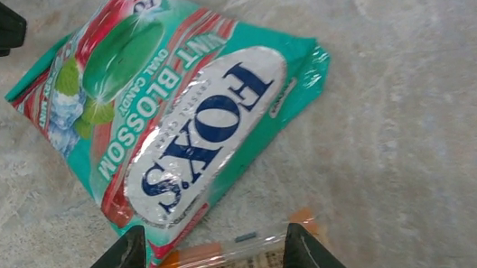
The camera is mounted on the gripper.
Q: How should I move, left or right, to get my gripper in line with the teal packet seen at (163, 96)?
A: Left, judging by the image.
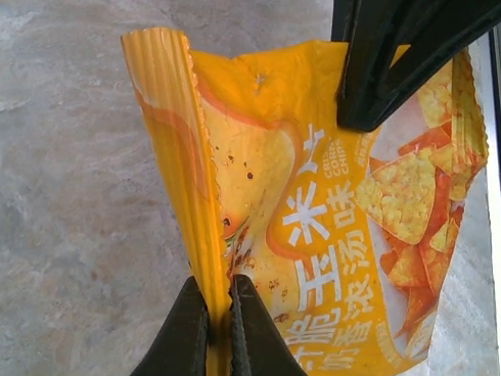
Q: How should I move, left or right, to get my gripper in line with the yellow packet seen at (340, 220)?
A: Right, judging by the image.
